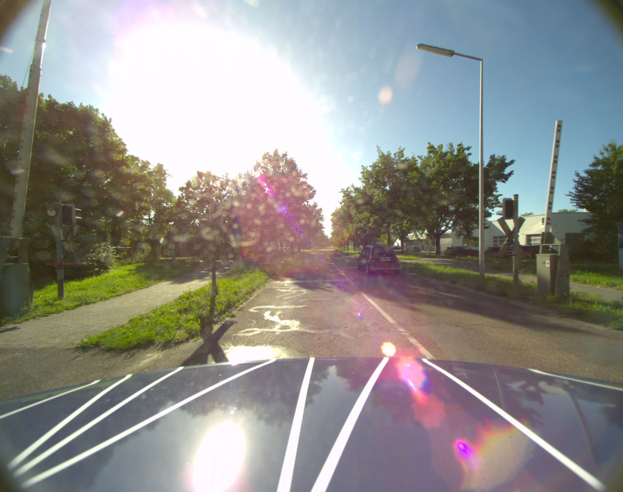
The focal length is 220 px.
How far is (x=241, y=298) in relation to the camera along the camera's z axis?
20.8 ft

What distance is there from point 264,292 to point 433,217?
25.5m

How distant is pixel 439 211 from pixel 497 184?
6.45 m

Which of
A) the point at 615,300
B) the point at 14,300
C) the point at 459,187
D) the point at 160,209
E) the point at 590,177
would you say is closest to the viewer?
the point at 14,300

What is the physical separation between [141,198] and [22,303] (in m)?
18.2

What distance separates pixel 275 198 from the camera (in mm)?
28416

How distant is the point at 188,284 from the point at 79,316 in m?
4.24

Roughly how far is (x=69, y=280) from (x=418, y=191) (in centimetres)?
2479

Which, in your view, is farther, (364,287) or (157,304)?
(364,287)

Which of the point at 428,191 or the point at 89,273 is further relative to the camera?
the point at 428,191

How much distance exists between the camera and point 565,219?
32.5m

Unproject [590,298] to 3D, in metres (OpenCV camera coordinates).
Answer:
(7.74, 1.40, 6.09)

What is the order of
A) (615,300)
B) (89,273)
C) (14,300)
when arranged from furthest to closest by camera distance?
(89,273), (615,300), (14,300)

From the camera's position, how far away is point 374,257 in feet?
32.8

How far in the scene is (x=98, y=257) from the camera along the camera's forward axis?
38.1 feet

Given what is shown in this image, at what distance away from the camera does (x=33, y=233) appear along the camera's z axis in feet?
33.1

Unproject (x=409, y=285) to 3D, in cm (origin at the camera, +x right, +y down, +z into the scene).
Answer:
(383, 146, 864)

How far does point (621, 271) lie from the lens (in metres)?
10.7

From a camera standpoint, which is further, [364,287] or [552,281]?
[364,287]

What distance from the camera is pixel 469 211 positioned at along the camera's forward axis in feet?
72.8

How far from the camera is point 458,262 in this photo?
1680 centimetres

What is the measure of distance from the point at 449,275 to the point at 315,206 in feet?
107

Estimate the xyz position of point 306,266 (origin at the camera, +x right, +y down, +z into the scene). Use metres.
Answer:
(-0.52, 1.45, 18.00)
